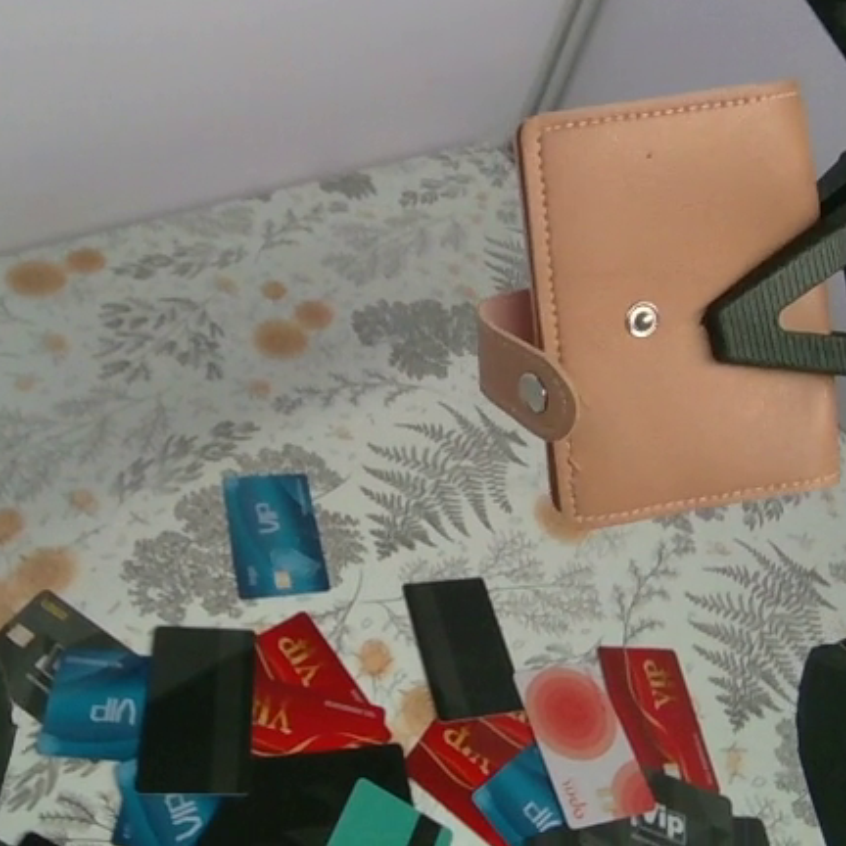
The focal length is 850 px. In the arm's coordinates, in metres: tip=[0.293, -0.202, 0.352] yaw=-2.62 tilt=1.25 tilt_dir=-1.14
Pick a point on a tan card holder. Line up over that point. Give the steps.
Tan card holder: pixel (670, 190)
Spot straight below the gripper: below the image
Offset right in the image ≈ 0.068 m
Offset up in the image ≈ 0.134 m
Image right, in the arm's axes = (cos(yaw), sin(yaw)) = (cos(-2.62), sin(-2.62)) = (-0.867, -0.498)
Image up, in the arm's axes = (-sin(yaw), cos(yaw)) = (0.498, -0.867)
Move = offset right × image right + offset up × image up = 0.068 × (-0.867, -0.498) + 0.134 × (0.498, -0.867) = (0.008, -0.150) m
Goal = tip + move = (0.293, -0.202) + (0.008, -0.150) = (0.301, -0.352) m
Length of the move = √(0.008² + (-0.150)²) = 0.150 m
Already lined up (within 0.02 m)? 0.150 ≥ 0.02, so no
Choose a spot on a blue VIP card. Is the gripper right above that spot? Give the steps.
Blue VIP card: pixel (100, 684)
Spot straight below the gripper: below the image
Offset right in the image ≈ -0.074 m
Offset up in the image ≈ 0.153 m
Image right, in the arm's axes = (cos(yaw), sin(yaw)) = (cos(-2.62), sin(-2.62)) = (-0.867, -0.498)
Image up, in the arm's axes = (-sin(yaw), cos(yaw)) = (0.498, -0.867)
Move = offset right × image right + offset up × image up = -0.074 × (-0.867, -0.498) + 0.153 × (0.498, -0.867) = (0.140, -0.096) m
Goal = tip + move = (0.293, -0.202) + (0.140, -0.096) = (0.433, -0.298) m
Length of the move = √(0.140² + (-0.096)²) = 0.170 m
Lined up (within 0.02 m)? 0.170 ≥ 0.02, so no
